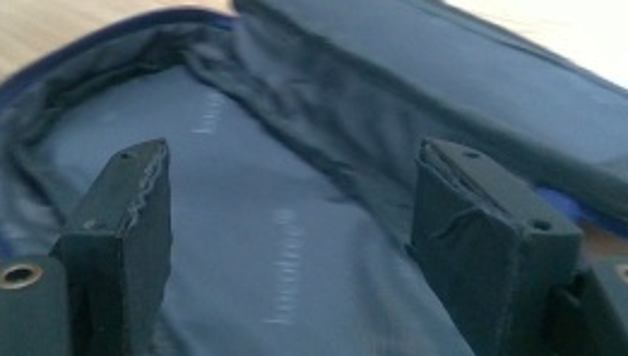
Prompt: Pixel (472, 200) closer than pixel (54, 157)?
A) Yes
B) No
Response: A)

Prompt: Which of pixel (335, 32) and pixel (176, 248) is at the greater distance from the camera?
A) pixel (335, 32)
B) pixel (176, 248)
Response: A)

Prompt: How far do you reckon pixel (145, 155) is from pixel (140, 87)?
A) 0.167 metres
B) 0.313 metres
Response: A)

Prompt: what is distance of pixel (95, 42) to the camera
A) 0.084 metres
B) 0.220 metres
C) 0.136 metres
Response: B)

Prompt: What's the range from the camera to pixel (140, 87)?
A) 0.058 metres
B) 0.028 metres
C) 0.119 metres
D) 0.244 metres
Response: D)

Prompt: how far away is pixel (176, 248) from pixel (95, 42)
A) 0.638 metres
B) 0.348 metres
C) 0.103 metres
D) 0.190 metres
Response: C)

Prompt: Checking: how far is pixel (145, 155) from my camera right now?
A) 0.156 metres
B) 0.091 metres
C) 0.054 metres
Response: B)

